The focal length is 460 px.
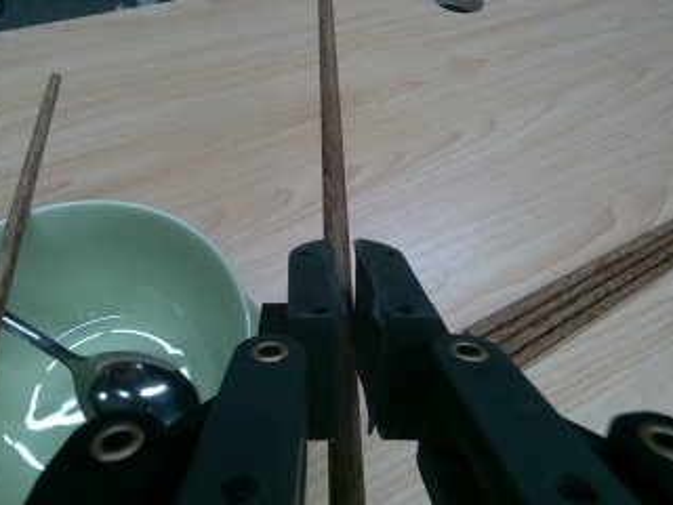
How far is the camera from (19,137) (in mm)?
272

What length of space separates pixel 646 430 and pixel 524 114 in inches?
13.13

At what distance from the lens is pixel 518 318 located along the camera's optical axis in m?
0.243

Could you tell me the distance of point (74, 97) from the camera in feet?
0.980

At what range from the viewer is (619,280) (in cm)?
26.7

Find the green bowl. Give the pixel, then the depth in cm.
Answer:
(112, 261), 18.2 cm

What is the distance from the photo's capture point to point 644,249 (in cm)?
28.3

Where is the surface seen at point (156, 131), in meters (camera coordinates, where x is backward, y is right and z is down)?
(-0.292, -0.119, -0.080)

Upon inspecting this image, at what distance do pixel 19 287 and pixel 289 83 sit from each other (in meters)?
0.237

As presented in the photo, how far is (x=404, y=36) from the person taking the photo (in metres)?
0.392

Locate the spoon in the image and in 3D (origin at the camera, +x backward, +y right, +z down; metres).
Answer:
(112,379), at (-0.165, -0.084, 0.048)

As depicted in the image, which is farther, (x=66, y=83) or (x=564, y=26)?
(x=564, y=26)

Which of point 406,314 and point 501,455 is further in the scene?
point 406,314

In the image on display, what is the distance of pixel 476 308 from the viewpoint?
0.249m

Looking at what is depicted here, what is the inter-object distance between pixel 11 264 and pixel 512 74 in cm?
37.4

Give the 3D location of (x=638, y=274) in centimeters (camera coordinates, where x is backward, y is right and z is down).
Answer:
(-27.2, 16.9, 1.3)

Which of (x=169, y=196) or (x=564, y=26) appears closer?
(x=169, y=196)

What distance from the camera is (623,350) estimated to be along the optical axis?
0.248m

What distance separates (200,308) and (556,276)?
0.654 feet

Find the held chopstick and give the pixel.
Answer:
[335,158]
